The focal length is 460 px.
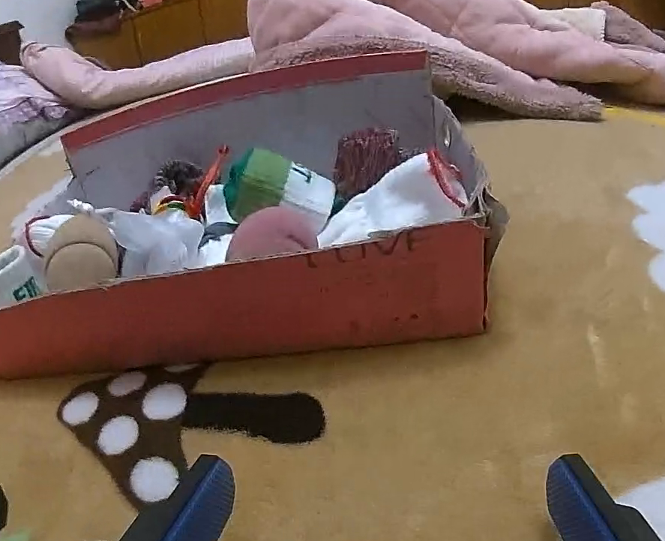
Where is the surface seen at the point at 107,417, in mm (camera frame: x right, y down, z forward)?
(-100, 60, 177)

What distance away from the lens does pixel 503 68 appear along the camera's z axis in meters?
0.42

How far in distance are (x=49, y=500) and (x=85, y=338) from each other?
7.4cm

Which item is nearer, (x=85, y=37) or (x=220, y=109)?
(x=220, y=109)

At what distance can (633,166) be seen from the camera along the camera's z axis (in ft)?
0.97

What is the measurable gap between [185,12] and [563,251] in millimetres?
2429

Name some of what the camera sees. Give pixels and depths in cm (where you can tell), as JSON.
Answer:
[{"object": "red cardboard box", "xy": [255, 312], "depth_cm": 17.5}, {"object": "crumpled pink quilt", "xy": [465, 34]}]

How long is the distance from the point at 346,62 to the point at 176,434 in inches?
9.03

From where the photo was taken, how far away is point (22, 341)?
0.20 metres

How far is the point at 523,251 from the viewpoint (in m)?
0.22

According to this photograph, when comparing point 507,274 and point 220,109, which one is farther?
point 220,109

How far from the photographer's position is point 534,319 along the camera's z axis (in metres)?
0.18

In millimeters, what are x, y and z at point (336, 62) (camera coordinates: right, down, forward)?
(-1, -131, 270)

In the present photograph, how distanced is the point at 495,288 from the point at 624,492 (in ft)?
0.36

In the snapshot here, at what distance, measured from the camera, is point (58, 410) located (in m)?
0.19

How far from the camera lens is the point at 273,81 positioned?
28.2 centimetres

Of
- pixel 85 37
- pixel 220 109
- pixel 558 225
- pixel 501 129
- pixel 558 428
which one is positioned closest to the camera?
pixel 558 428

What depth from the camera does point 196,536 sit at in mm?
87
